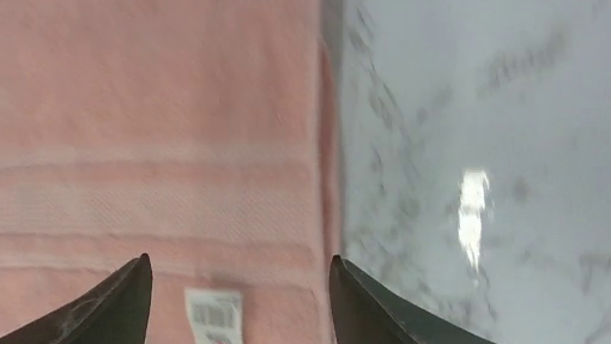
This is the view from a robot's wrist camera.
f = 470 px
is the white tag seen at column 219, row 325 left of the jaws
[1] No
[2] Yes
2
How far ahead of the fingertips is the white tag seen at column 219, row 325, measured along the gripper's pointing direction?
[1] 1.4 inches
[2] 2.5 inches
1
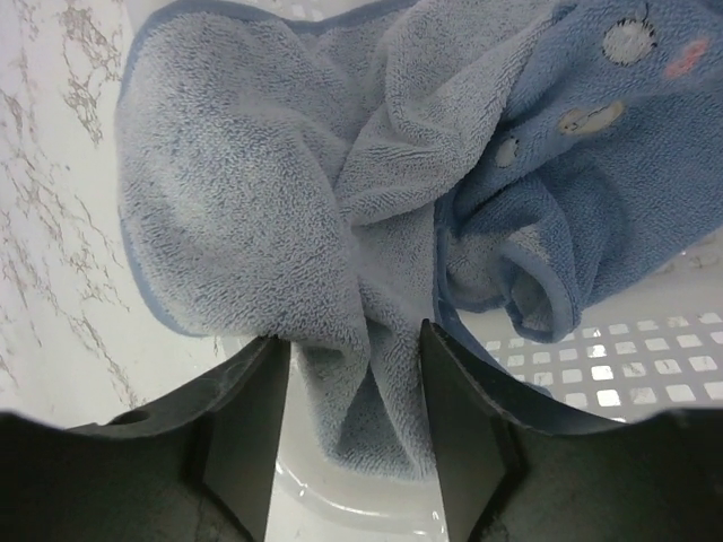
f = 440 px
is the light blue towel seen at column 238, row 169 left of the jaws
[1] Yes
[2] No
1
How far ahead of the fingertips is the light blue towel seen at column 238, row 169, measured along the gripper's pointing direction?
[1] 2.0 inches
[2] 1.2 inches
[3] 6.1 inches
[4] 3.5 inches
2
